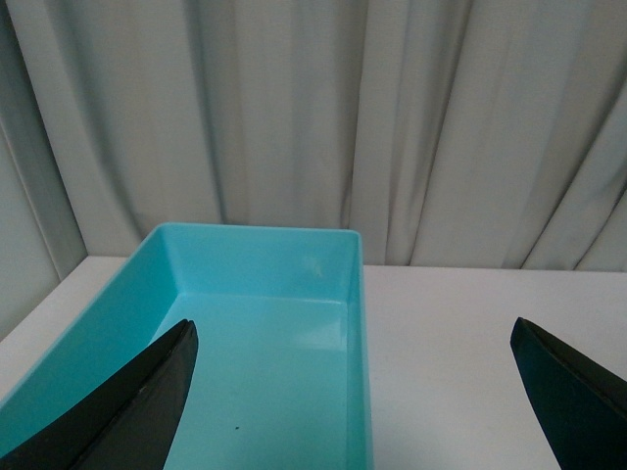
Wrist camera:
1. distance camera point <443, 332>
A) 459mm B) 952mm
A
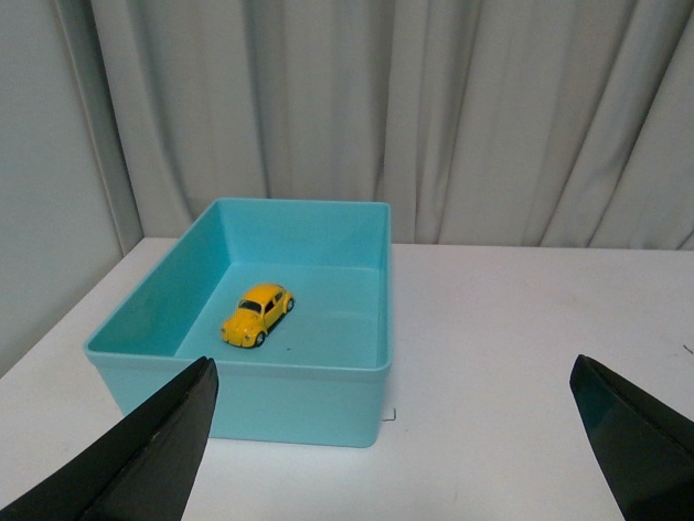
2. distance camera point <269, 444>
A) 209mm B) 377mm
B
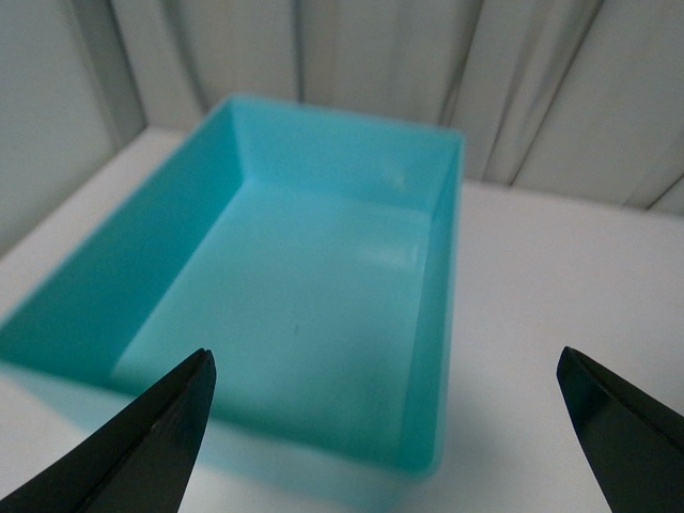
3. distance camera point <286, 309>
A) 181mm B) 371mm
B
